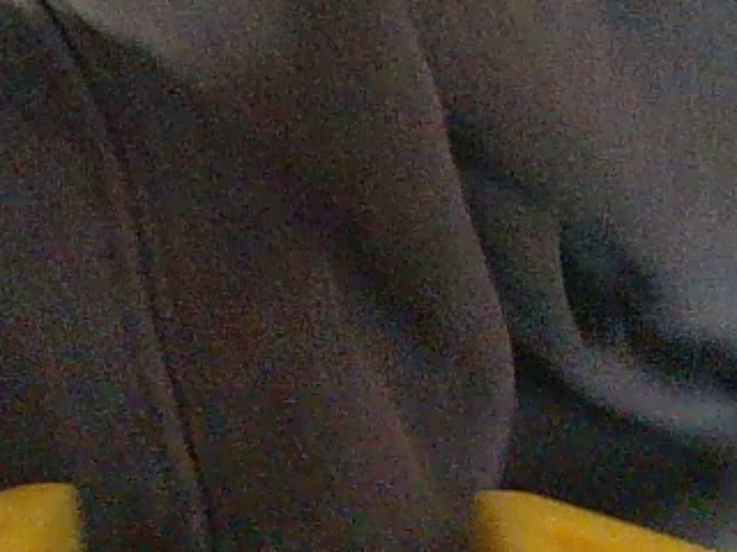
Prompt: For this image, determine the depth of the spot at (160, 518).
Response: 111 mm

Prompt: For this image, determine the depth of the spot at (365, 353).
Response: 113 mm

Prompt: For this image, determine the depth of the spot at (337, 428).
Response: 111 mm

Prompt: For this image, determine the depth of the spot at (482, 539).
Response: 94 mm

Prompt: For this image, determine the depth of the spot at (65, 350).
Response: 105 mm

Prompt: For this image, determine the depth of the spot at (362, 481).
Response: 111 mm

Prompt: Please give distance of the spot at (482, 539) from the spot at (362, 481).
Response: 21 mm

